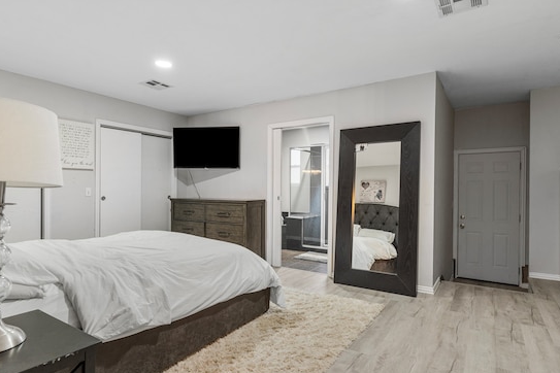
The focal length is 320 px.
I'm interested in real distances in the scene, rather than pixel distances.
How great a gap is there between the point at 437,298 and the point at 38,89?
499 cm

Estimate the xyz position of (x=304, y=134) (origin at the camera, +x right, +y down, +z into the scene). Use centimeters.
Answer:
(48, -100, 612)

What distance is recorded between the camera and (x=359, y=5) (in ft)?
7.41

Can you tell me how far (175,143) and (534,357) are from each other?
16.1 ft

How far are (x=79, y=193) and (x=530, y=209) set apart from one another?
5721 millimetres

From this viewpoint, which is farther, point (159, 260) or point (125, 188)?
point (125, 188)

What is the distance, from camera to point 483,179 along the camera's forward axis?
4.72m

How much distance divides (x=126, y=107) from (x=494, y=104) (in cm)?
534

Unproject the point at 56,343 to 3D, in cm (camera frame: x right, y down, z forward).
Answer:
(-72, 51, 103)

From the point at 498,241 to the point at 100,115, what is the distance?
589 cm

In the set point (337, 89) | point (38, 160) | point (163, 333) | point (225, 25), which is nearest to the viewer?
point (38, 160)

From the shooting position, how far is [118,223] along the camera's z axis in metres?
4.52

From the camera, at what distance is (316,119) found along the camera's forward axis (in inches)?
165

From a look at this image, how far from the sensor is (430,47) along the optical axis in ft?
9.41

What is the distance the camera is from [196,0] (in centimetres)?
224

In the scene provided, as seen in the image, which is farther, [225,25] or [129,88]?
[129,88]

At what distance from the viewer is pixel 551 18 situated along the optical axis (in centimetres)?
235

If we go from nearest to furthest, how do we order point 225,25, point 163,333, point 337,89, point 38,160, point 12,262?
point 38,160 → point 12,262 → point 163,333 → point 225,25 → point 337,89

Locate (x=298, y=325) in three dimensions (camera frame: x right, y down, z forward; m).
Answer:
(0.15, 1.12, 2.53)

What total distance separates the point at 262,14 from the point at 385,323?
264 centimetres

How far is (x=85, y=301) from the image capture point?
153 centimetres

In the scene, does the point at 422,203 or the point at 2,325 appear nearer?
the point at 2,325

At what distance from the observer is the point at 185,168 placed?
5.23 metres
